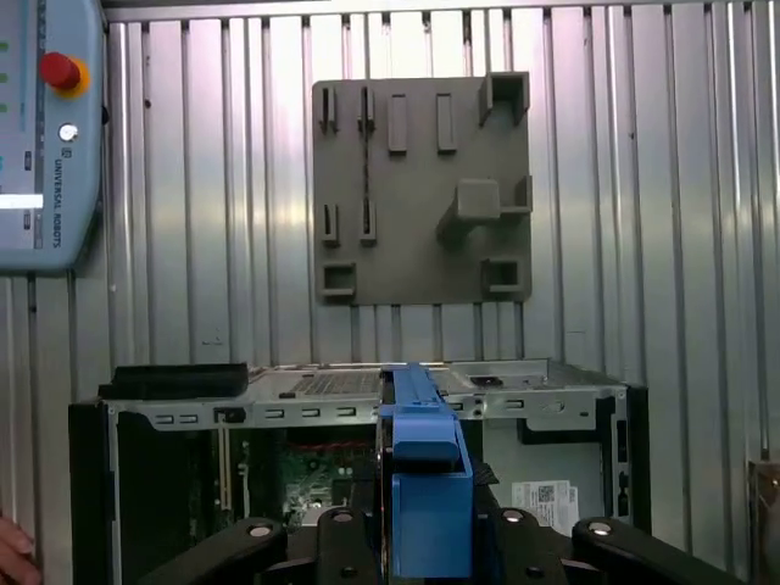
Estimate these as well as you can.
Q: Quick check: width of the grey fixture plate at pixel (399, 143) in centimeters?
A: It's about 20.1 cm across.
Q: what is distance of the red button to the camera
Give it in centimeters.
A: Somewhere near 41.6 cm.
